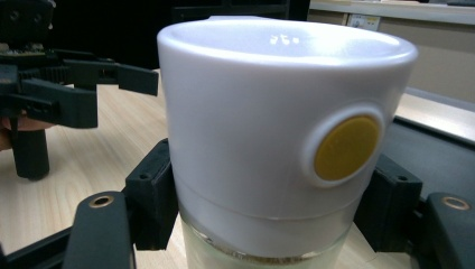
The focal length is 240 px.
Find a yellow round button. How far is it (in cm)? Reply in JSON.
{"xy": [345, 150], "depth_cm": 5.5}
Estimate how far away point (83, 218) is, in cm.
6.0
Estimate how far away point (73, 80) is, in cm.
23.5
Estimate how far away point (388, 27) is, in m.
1.21
